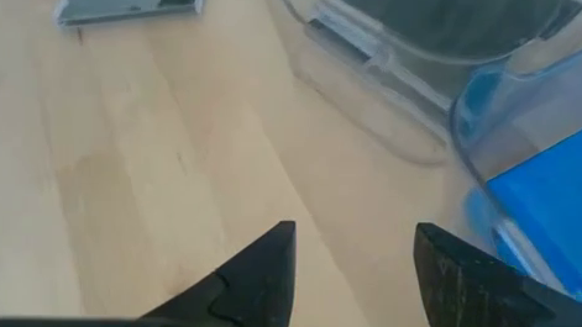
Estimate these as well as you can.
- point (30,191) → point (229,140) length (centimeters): 14.2
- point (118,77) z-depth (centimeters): 32.6
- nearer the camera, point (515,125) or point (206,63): point (515,125)
